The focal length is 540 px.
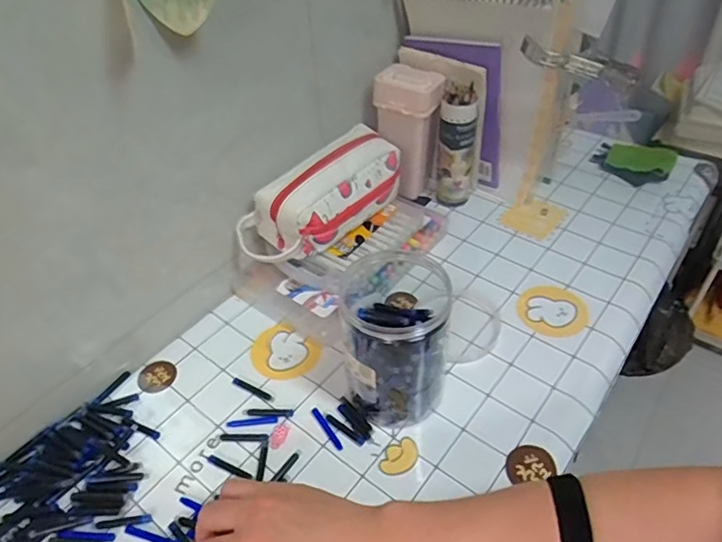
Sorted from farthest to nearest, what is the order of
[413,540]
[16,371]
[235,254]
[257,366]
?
[235,254], [257,366], [16,371], [413,540]

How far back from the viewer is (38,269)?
48.1 cm

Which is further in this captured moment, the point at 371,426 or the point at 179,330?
the point at 179,330

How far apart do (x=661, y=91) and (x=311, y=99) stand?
1.16 meters

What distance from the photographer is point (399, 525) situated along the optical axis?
0.38 metres

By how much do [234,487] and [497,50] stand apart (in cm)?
57.8

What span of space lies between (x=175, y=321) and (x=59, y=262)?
0.537 feet

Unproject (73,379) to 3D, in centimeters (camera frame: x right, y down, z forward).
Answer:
(-29.4, 11.0, 55.1)

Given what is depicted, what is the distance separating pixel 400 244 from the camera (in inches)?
27.03

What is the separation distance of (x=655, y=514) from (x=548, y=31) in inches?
20.45

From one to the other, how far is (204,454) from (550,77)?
0.59 m

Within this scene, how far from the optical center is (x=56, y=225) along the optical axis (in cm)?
47.5

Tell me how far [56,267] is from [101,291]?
57mm

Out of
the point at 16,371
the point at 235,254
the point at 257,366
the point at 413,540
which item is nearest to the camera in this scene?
the point at 413,540

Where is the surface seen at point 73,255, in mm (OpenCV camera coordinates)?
(-268, -14, 502)

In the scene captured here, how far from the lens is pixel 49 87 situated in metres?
0.42

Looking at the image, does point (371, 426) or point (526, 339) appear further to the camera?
point (526, 339)

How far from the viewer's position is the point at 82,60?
0.42m

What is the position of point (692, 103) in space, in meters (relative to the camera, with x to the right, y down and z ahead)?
(0.757, -0.383, 1.231)

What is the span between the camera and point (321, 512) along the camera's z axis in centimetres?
39.5

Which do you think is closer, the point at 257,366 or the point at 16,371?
the point at 16,371

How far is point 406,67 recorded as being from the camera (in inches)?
28.74

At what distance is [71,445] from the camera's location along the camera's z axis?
0.52m
